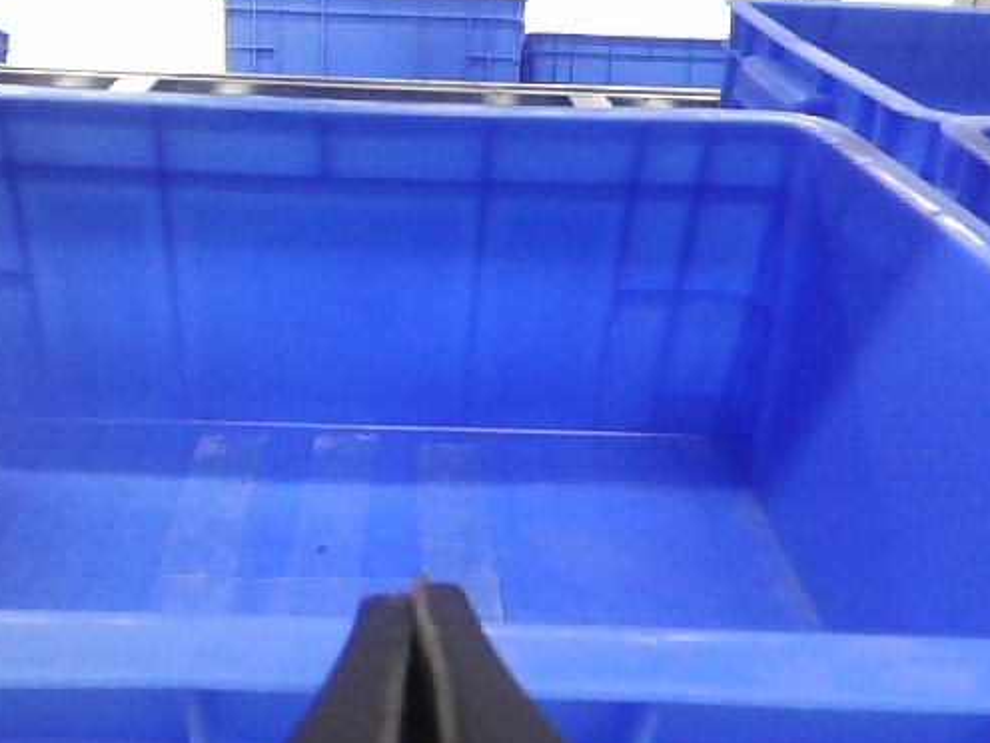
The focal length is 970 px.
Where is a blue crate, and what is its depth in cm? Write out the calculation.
Location: (284, 28)
Edges: (229, 29), (522, 40)
Apparent span = sqrt((522 - 229)^2 + (40 - 29)^2) = 293 px
Physical span ≈ 33.8 cm
Depth = focal length * physical span / apparent span = 970 * 33.8 / 293 = 111.9 cm
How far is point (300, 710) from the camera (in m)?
0.18
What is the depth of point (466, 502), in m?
0.42
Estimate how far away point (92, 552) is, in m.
0.38
